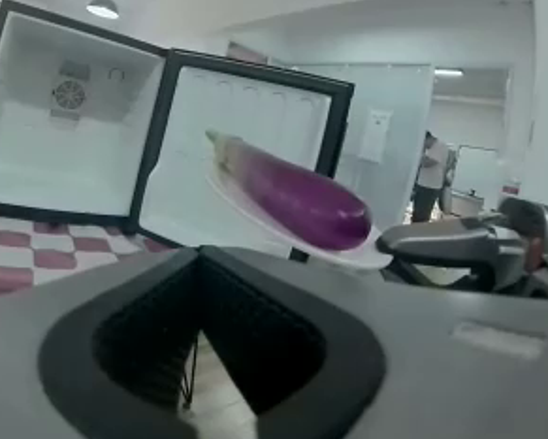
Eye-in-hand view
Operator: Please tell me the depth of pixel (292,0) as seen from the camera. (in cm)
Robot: Depth: 218.7 cm.
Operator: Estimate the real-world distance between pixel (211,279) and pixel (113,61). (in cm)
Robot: About 80.7 cm apart.
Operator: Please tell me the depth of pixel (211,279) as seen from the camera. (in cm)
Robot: Roughly 10.9 cm.
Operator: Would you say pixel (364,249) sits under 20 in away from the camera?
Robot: yes
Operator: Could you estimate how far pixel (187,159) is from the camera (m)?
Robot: The depth is 0.621 m.
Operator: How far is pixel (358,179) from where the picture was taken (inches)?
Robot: Its depth is about 156.6 in.
